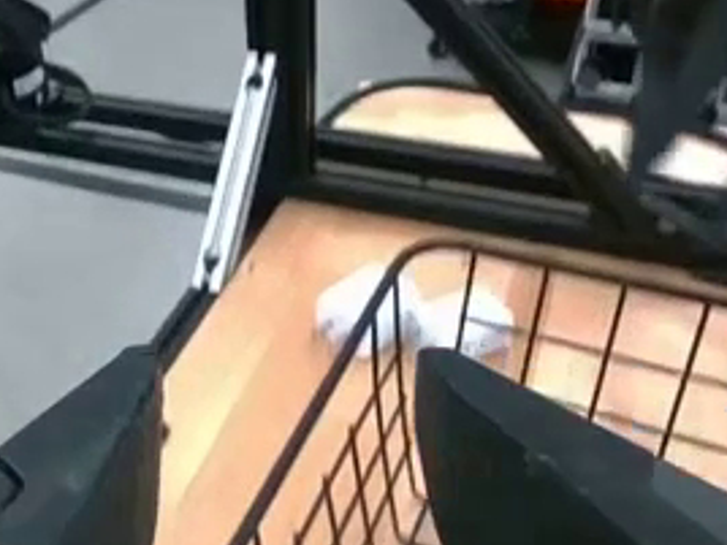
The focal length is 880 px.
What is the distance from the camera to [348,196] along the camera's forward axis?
597mm

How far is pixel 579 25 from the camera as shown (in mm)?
2288

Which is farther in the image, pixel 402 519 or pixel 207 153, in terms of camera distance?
pixel 207 153

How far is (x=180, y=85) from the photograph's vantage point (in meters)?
2.451

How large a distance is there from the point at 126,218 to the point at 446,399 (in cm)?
203.8

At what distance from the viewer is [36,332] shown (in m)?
1.707

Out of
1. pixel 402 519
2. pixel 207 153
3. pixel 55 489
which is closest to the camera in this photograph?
pixel 55 489

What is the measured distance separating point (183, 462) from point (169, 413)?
1.36 inches

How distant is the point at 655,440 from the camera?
465mm

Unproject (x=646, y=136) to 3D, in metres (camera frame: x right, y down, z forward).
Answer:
(0.090, -0.045, 0.305)

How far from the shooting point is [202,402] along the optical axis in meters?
0.474

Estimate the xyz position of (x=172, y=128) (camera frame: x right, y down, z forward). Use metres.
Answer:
(-0.146, -0.109, 0.650)

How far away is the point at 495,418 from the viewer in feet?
0.285

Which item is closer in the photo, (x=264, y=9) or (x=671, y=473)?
(x=671, y=473)

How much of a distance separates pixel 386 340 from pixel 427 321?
2.4 cm

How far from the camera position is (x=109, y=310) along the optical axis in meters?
1.774

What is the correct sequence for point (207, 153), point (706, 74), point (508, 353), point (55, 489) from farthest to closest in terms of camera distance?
point (207, 153) > point (508, 353) > point (706, 74) > point (55, 489)

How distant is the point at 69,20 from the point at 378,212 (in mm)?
2604

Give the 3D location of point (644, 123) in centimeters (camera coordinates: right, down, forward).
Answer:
(9.0, -5.0, 30.8)

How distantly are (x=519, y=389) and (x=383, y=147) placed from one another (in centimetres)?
53.2

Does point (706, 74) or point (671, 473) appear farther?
point (706, 74)

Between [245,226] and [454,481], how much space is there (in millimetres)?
504

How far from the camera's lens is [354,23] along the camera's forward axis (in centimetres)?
280.7
